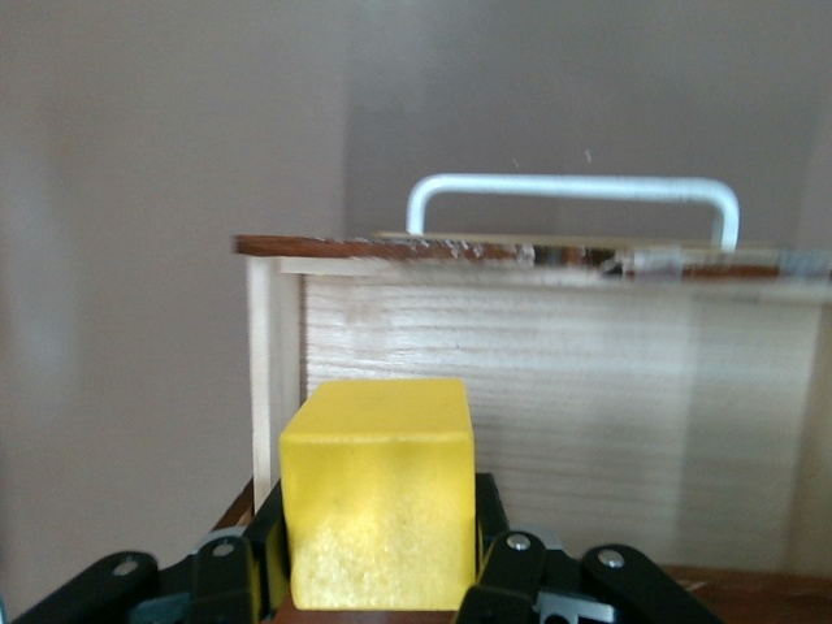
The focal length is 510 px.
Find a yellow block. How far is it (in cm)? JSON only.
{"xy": [377, 454], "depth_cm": 12.7}
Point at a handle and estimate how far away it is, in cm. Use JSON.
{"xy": [715, 194], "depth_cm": 24.9}
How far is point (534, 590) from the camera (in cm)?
9.7
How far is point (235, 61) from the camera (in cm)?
39.3
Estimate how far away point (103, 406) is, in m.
0.458
